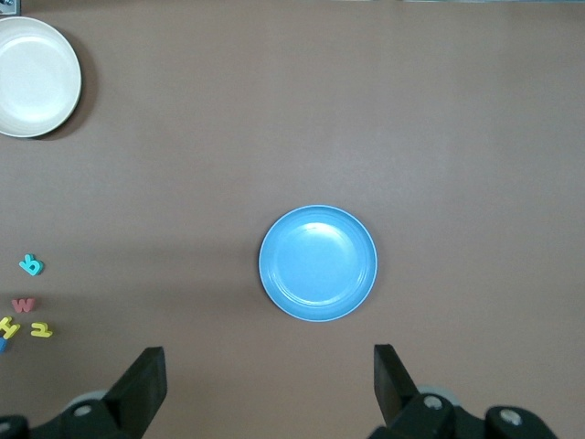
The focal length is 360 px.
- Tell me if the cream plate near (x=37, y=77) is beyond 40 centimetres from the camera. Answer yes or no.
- yes
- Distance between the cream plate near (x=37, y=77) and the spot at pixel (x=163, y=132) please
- Around 23.8 centimetres.
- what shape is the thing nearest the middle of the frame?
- round
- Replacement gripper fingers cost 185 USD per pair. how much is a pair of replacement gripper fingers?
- 185 USD
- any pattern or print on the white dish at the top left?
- No, it looks plain with no print on it.
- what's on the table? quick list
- two plates and some small colourful letters
